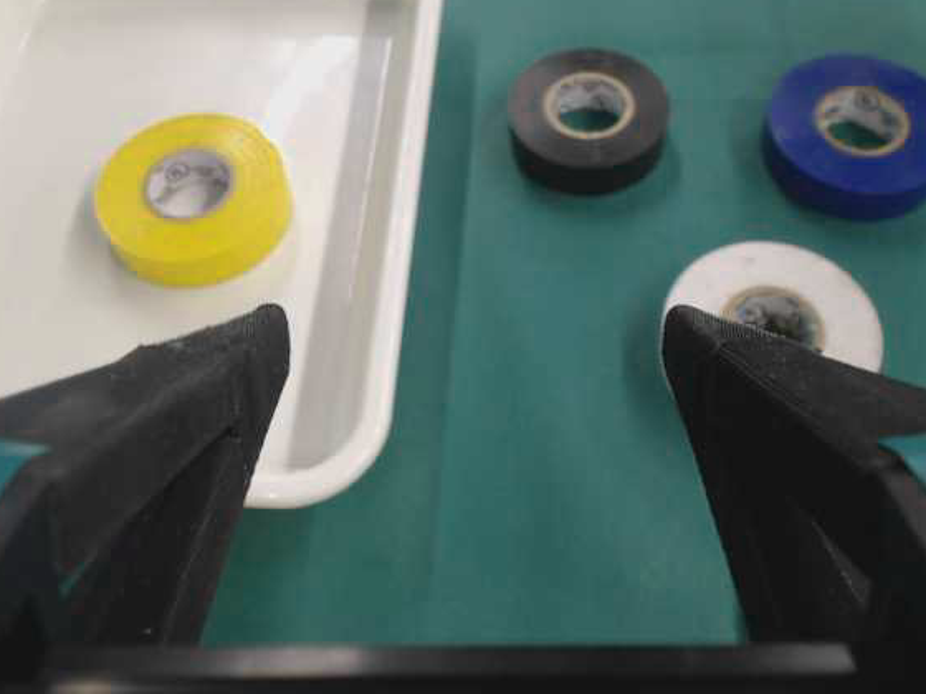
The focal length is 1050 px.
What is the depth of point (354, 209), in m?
0.435
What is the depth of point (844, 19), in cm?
48.5
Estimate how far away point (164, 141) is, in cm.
42.9
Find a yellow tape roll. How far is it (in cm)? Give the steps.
Pixel: (192, 197)
Endpoints: (103, 230), (283, 170)
Span in the image = √((283 - 103)² + (230 - 170)²) = 190 px
Real span ≈ 7.3 cm
Distance from the camera = focal length · real span / span in the image = 1050 · 7.3 / 190 = 40.3 cm
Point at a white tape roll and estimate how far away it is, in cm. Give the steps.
Pixel: (776, 288)
Endpoints: (686, 270), (878, 320)
Span in the image = √((878 - 686)² + (320 - 270)²) = 198 px
Real span ≈ 7.0 cm
Distance from the camera = focal length · real span / span in the image = 1050 · 7.0 / 198 = 37.1 cm
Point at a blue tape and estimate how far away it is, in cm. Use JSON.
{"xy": [842, 182], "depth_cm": 41.1}
